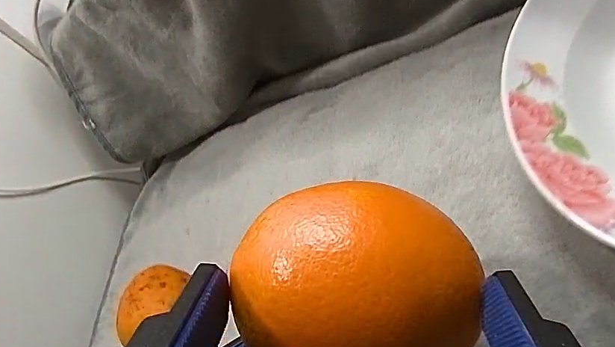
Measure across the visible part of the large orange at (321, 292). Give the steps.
Physical span: about 6.4 cm
Edge pixels: (230, 292), (480, 292)
Span in the image = 480 - 230 = 250 px
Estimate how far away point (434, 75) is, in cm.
26.3
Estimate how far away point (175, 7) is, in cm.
30.6
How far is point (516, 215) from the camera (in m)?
0.181
